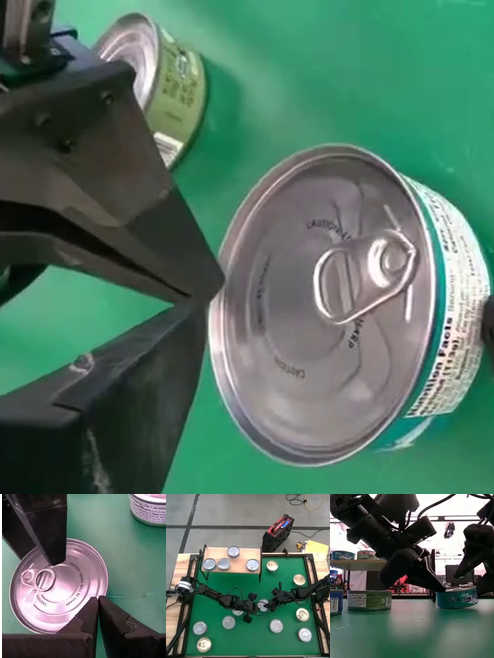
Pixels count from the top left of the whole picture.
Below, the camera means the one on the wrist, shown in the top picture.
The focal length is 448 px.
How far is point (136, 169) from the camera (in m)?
0.141
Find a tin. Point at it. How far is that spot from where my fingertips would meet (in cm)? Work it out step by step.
Where the fingertips would meet: at (355, 318), depth ≈ 10.9 cm
Tin: at (328, 302), depth ≈ 11.9 cm
Ahead = object depth - fingertip depth = 11.9 - 10.9 = 1.0 cm
Right of the fingertips ≈ -0.6 cm
Down from the fingertips ≈ -0.3 cm
Total distance = sqrt(ahead^2 + right^2 + down^2) = sqrt(1.0^2 + (-0.6)^2 + (-0.3)^2) = 1.2 cm
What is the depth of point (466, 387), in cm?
11.5
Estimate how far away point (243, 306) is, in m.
0.138
